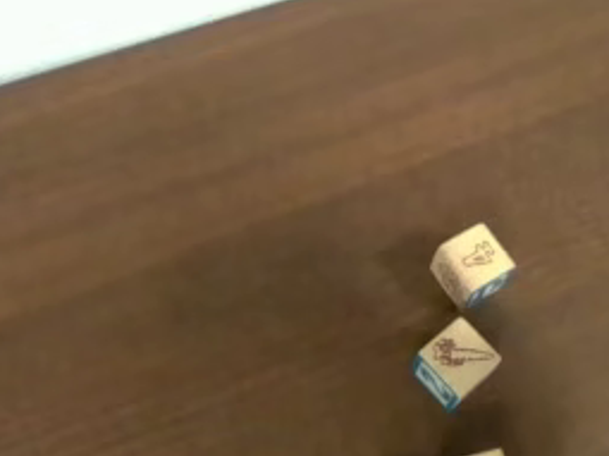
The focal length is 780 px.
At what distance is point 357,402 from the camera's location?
39.9cm

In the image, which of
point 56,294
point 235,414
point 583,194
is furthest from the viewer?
point 583,194

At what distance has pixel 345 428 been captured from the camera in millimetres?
393

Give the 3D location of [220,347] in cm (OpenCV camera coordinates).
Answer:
(-4.3, 6.3, 41.2)

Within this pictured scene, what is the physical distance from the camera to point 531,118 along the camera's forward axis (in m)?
0.485

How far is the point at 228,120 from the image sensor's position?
1.567 feet

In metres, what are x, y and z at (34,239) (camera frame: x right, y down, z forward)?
(-0.149, 0.007, 0.438)

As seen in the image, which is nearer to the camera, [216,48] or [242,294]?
[242,294]

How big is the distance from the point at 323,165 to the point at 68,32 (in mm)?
176

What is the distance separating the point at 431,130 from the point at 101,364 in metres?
0.236

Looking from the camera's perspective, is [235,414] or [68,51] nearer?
[235,414]

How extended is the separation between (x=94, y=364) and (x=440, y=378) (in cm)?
17.7

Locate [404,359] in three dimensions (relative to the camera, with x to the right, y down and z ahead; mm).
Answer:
(54, 70, 411)

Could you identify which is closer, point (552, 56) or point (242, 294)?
point (242, 294)

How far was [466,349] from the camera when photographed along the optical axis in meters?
0.381

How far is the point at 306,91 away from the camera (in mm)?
489

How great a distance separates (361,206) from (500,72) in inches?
5.46

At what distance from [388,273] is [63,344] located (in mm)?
177

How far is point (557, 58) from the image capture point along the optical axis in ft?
1.665

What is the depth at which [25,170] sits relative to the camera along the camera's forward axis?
458mm

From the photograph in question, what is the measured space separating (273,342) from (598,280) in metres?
0.188

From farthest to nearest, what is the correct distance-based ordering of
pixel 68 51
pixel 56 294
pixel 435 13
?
pixel 435 13 → pixel 68 51 → pixel 56 294

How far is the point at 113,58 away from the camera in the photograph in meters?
0.497
